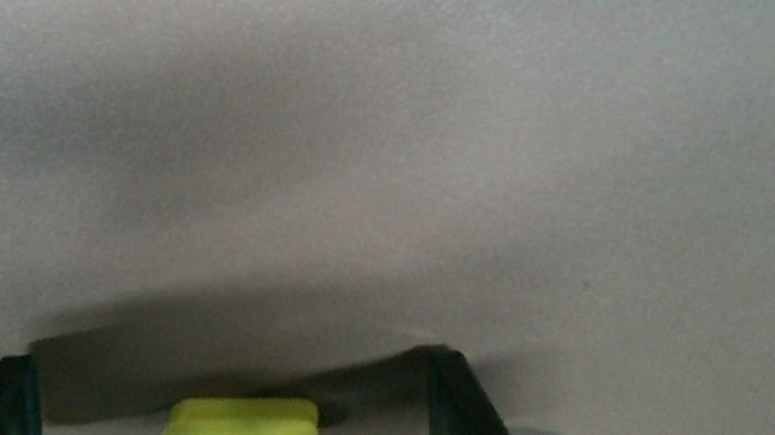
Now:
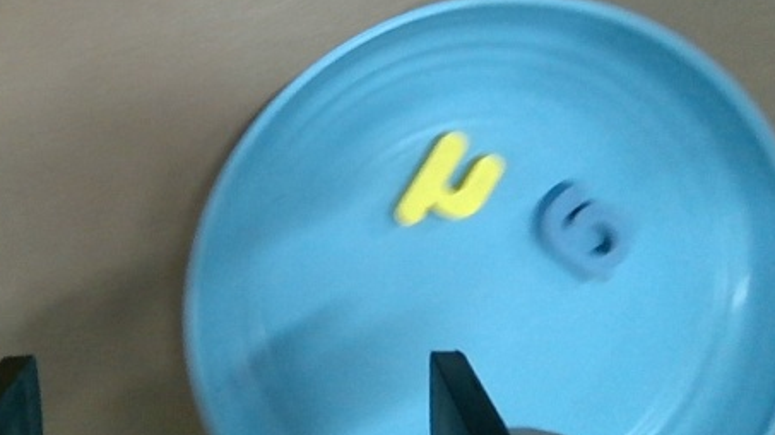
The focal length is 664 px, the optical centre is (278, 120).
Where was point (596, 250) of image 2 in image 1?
out of view
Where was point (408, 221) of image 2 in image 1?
out of view
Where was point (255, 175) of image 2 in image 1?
out of view
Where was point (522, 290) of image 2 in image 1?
out of view
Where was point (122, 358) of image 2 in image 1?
out of view
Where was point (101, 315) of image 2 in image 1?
out of view
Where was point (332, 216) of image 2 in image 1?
out of view
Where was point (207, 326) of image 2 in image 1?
out of view
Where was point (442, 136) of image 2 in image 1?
out of view
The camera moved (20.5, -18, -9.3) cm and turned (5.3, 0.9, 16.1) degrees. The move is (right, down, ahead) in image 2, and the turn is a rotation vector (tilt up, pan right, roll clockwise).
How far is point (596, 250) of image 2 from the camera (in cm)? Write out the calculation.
In image 1: out of view, so can't triangulate
Depth by eye ≈ 22.3 cm
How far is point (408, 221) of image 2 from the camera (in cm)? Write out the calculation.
In image 1: out of view, so can't triangulate
Depth by eye ≈ 21.4 cm
